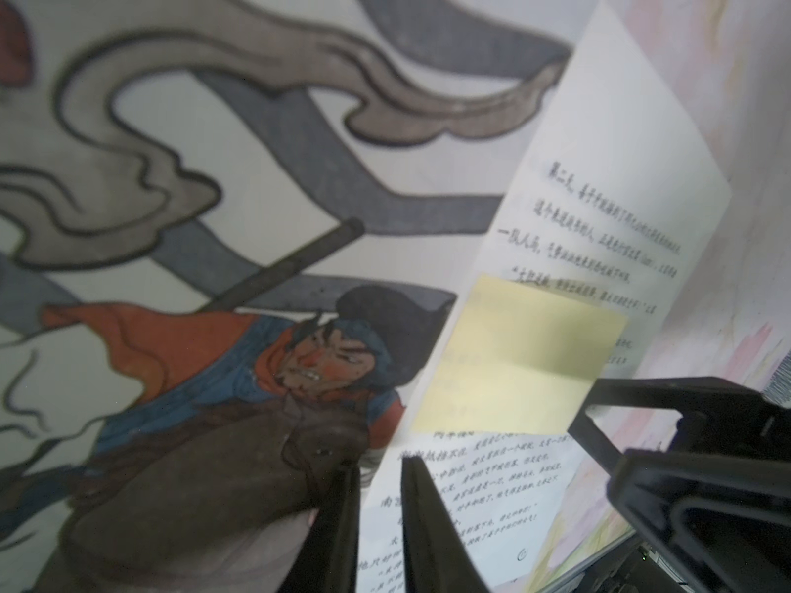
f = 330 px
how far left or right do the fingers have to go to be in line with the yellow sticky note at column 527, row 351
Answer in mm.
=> Right: 52 mm
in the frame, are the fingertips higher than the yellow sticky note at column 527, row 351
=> No
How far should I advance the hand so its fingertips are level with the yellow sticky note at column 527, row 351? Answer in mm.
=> ~36 mm
